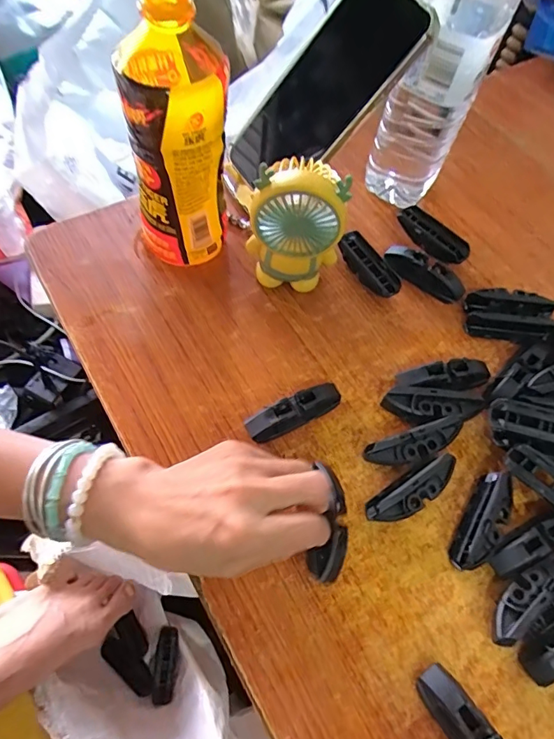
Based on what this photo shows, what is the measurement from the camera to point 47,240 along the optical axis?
0.40m

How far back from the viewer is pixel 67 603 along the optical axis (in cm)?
44.5

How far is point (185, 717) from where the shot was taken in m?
0.47

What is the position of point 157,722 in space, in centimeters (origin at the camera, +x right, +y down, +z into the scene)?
(-12.4, 36.5, 47.6)

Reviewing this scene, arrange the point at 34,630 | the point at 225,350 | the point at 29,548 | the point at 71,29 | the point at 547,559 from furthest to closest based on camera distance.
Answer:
the point at 71,29
the point at 29,548
the point at 34,630
the point at 225,350
the point at 547,559

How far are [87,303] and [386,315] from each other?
0.808ft

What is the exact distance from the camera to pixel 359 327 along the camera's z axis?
0.40m

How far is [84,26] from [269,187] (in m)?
0.57

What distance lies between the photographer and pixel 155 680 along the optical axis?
19.45 inches

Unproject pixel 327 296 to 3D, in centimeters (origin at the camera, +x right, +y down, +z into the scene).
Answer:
(4.2, -6.2, 40.7)

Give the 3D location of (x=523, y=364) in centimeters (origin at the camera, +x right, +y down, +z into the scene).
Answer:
(18.7, -0.3, 36.9)

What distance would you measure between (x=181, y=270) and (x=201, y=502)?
22.3 cm

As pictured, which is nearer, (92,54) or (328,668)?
(328,668)

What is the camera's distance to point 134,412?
33.6cm

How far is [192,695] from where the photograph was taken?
0.48 meters

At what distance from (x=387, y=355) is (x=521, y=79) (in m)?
0.46

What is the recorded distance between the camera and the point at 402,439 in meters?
0.33

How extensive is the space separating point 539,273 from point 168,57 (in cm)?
35.8

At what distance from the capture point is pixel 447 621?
29.0 centimetres

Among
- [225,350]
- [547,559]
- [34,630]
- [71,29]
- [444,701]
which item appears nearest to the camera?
[444,701]

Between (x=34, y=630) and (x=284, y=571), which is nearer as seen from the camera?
(x=284, y=571)

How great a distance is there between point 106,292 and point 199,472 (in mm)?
198
